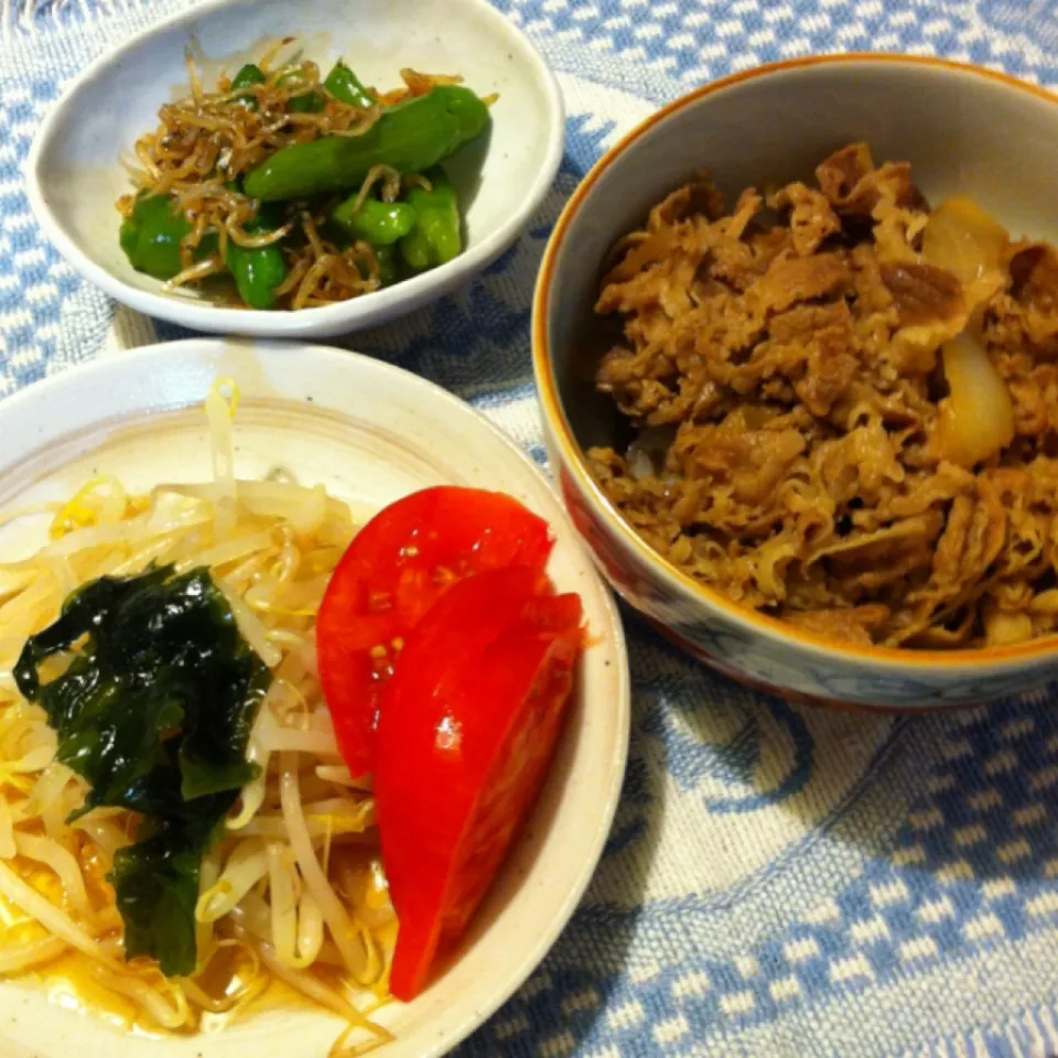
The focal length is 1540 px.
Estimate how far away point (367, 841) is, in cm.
27.1
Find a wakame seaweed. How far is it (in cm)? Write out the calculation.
Location: (153, 732)
Edges: (137, 576), (176, 973)
Span in the image = sqrt((176 - 137)^2 + (973 - 576)^2) = 399 px
Physical span ≈ 6.6 cm
Distance = focal length * physical span / span in the image = 1540 * 6.6 / 399 = 25.5 cm
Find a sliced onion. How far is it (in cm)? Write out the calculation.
Location: (973, 406)
Edges: (969, 336), (974, 464)
Span in the image = sqrt((974 - 969)^2 + (464 - 336)^2) = 128 px
Physical span ≈ 2.1 cm
Distance = focal length * physical span / span in the image = 1540 * 2.1 / 128 = 25.3 cm
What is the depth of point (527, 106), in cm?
32.9
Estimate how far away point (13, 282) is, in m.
0.327
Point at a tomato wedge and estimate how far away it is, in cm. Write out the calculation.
Location: (467, 749)
Edges: (398, 997), (520, 568)
Span in the image = sqrt((520 - 398)^2 + (997 - 568)^2) = 446 px
Physical span ≈ 7.1 cm
Distance = focal length * physical span / span in the image = 1540 * 7.1 / 446 = 24.5 cm
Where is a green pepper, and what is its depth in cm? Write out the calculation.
Location: (376, 147)
Edges: (246, 191), (486, 107)
Span in the image = sqrt((486 - 246)^2 + (191 - 107)^2) = 254 px
Physical span ≈ 5.2 cm
Distance = focal length * physical span / span in the image = 1540 * 5.2 / 254 = 31.5 cm
